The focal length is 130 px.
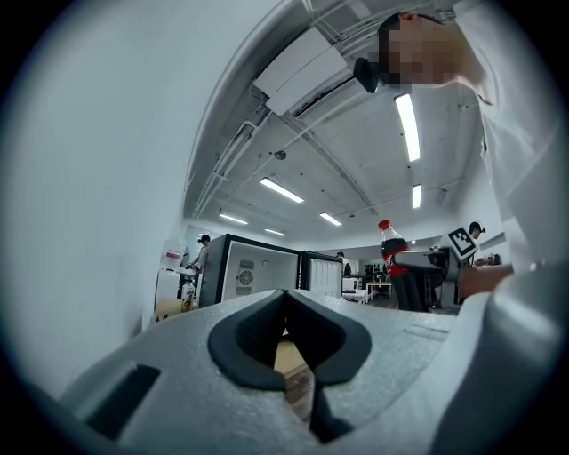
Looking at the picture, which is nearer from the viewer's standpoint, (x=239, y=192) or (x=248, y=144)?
(x=248, y=144)

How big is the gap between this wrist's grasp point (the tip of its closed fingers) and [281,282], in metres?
0.70

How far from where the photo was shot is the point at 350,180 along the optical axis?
3248 mm

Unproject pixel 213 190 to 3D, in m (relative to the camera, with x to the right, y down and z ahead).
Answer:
(-1.765, -0.852, 3.032)

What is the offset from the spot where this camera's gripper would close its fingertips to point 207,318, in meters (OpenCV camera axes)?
(-0.051, -0.001, -0.050)

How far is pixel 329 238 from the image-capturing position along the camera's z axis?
540.8 centimetres

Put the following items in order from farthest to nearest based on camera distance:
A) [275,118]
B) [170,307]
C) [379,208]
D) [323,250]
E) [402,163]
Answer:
[323,250] → [379,208] → [402,163] → [275,118] → [170,307]

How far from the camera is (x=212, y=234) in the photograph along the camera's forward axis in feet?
17.14

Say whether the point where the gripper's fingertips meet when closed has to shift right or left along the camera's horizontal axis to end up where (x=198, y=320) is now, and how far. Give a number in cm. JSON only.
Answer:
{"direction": "left", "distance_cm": 5.5}

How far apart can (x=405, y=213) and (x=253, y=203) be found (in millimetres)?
5858

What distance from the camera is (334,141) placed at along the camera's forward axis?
231.7 cm

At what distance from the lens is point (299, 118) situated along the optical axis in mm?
1473

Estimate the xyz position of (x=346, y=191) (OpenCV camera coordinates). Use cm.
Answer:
(185.4, -102.7, 382.8)

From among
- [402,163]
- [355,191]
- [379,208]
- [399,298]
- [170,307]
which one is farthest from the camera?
[379,208]

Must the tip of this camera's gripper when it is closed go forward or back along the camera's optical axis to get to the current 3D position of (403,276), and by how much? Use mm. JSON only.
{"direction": "forward", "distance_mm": 90}

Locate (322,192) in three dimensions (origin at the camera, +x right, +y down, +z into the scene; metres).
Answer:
(1.159, -1.032, 4.080)

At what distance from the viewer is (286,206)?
5101 millimetres

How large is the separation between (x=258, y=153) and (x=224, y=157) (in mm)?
1114

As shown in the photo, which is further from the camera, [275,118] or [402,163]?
[402,163]

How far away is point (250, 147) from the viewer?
2.74 meters

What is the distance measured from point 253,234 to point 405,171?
5903mm

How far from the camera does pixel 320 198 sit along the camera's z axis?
4.40 metres

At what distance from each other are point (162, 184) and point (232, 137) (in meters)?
1.38

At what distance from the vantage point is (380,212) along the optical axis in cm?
448.6

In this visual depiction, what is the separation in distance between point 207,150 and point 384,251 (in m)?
3.38

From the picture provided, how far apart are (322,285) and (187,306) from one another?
34.13 inches

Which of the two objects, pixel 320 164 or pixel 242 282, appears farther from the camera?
pixel 320 164
